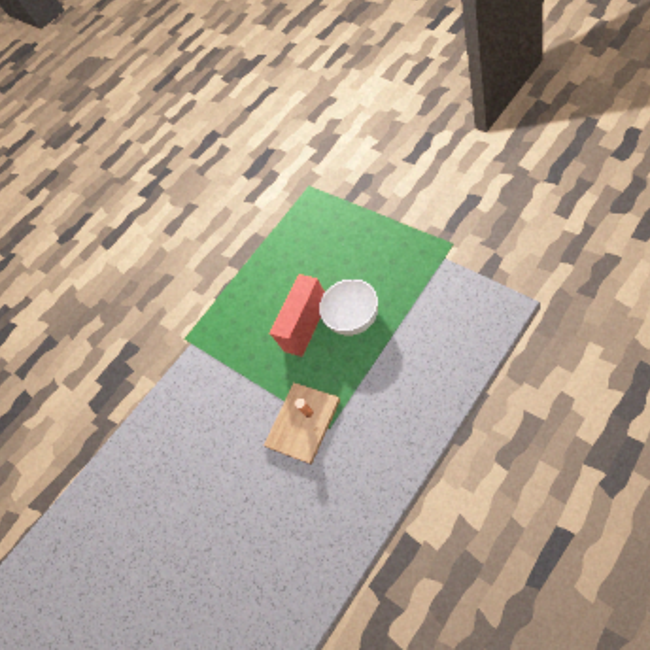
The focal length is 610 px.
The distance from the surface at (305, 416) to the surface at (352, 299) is 22.7 cm.
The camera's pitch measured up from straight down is 33 deg.
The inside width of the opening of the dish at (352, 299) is 9.8 cm.
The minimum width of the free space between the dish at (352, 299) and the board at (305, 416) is 10.2 cm.
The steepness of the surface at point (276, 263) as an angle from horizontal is 0 deg.
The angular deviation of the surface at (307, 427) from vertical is 90 deg.
